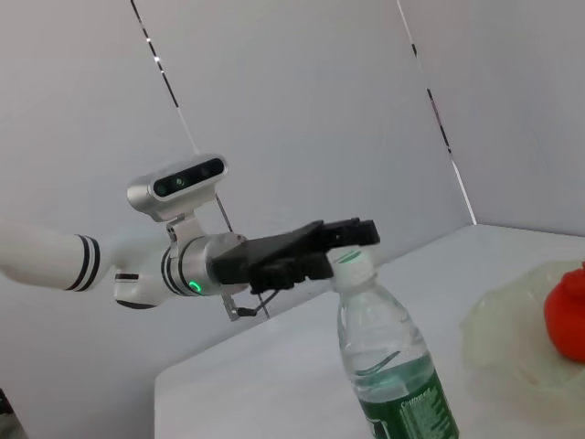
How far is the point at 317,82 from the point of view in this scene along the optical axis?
90.7 centimetres

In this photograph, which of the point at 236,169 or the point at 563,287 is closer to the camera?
the point at 563,287

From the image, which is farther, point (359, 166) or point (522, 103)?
point (359, 166)

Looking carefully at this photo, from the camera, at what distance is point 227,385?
2.362 feet

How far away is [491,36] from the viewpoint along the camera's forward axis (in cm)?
74.8

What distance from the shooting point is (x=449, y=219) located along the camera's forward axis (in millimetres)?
983

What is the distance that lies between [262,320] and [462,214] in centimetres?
40.0

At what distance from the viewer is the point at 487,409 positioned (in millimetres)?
463

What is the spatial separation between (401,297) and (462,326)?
0.284 meters

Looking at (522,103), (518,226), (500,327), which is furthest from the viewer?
(518,226)

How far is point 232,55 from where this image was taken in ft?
2.866

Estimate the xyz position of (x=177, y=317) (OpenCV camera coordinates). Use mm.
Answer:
(-194, 156, 891)

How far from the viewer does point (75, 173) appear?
2.747ft

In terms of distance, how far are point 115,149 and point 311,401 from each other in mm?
490

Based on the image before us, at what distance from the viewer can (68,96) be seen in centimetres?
82.6

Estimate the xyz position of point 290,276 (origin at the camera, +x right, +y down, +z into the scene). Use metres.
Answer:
(-0.006, 0.040, 0.397)

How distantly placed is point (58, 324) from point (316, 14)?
0.630 m

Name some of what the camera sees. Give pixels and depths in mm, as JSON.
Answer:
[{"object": "fruit plate", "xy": [512, 339], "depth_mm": 508}, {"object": "bottle", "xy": [393, 385], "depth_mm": 364}]
